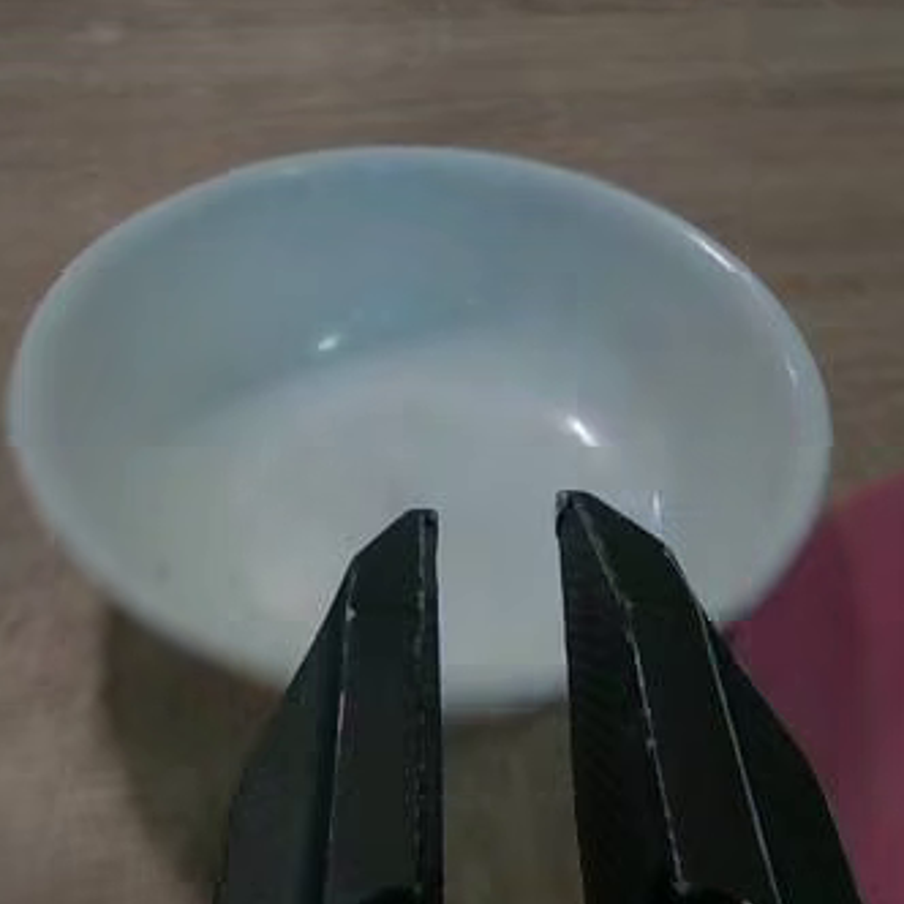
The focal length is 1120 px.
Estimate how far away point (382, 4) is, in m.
0.46
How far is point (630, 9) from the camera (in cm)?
47.3
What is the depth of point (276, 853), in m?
0.07
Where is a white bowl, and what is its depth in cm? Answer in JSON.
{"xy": [322, 347], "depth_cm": 25.8}
